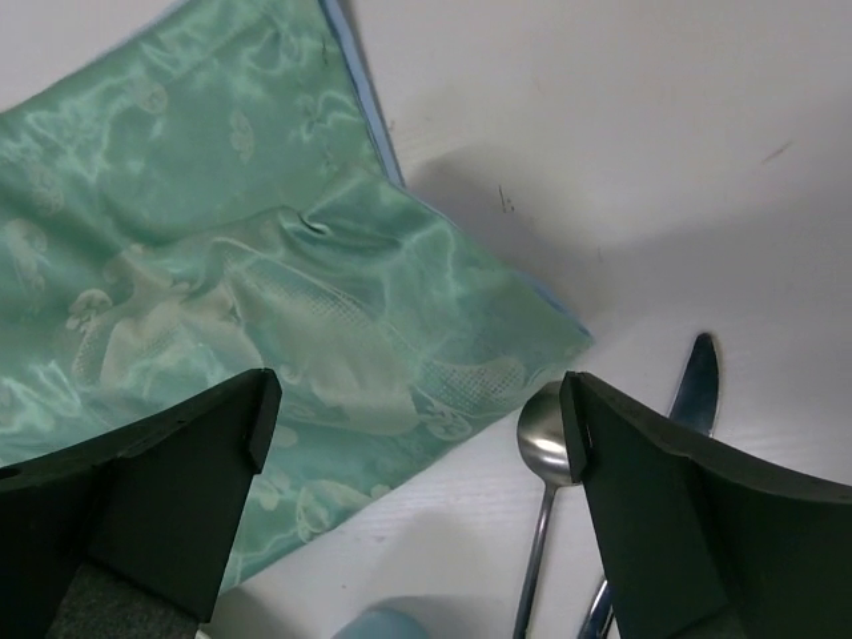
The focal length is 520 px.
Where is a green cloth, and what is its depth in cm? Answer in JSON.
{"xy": [234, 127], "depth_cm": 30.0}
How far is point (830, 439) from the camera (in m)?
0.23
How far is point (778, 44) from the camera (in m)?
0.22
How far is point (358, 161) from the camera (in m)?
0.28
